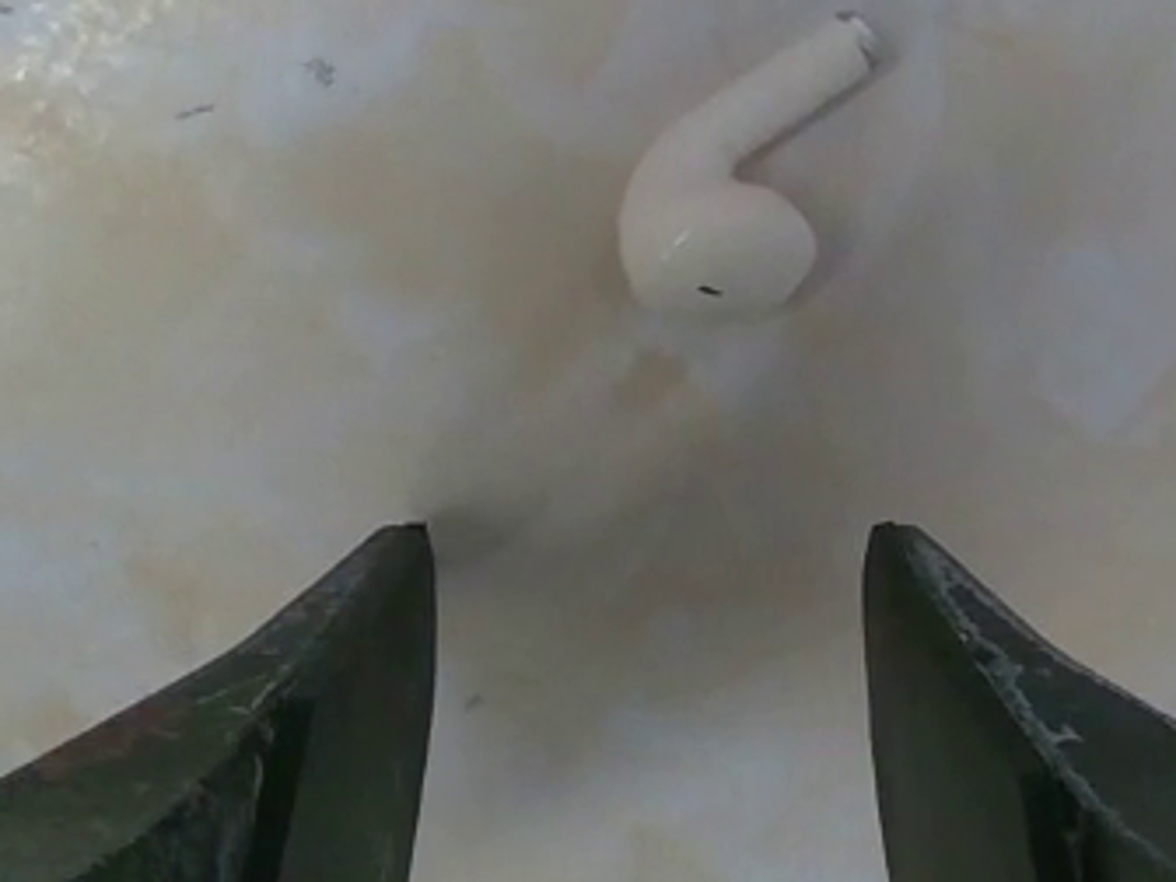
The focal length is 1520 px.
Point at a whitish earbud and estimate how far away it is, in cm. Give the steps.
Pixel: (715, 239)
Edges: (692, 314), (773, 57)
Size in the image = sqrt((773 - 692)^2 + (314 - 57)^2) = 269 px
Actual size: about 2.6 cm
Distance from the camera = focal length * actual size / size in the image = 1520 * 2.6 / 269 = 14.7 cm
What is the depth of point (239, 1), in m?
0.135
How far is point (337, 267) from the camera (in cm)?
14.4
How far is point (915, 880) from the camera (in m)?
0.119
